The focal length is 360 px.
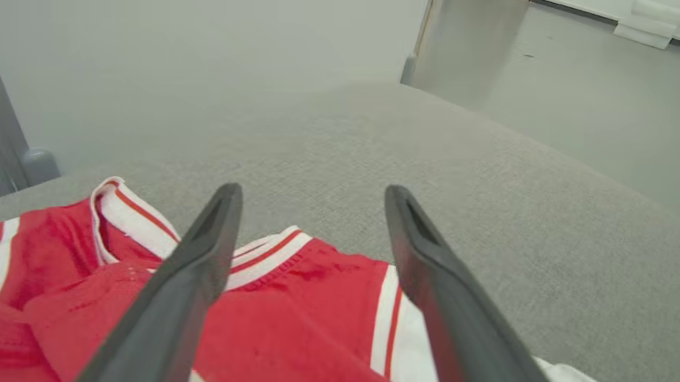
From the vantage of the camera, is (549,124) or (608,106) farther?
(608,106)

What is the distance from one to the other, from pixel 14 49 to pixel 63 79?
68 mm

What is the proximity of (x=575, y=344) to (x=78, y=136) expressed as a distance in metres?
0.651

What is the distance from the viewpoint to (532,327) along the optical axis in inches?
9.82

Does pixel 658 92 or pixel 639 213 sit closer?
pixel 639 213

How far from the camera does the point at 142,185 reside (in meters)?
0.282

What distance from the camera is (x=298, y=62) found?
0.767 meters

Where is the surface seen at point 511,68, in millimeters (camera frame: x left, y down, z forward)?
(-963, -694, 2077)

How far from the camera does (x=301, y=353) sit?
177 millimetres

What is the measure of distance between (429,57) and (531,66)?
1.995 ft

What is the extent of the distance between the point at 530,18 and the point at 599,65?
0.990 m

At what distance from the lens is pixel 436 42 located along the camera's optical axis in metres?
2.277

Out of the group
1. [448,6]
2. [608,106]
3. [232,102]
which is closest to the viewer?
[232,102]

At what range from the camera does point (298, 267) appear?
8.84 inches

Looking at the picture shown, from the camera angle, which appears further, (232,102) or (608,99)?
(608,99)

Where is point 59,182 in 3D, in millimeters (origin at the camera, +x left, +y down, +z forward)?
(243, -7, 282)

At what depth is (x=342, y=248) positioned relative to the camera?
0.263 m

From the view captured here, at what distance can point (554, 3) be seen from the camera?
337.4cm

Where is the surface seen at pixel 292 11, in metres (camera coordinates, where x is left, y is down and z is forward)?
(0.093, -0.354, 0.679)

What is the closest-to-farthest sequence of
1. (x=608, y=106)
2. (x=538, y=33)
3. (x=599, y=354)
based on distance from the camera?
(x=599, y=354), (x=608, y=106), (x=538, y=33)

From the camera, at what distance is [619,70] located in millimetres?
2295

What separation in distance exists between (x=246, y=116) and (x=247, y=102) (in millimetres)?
337

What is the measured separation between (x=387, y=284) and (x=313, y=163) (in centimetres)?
15.3
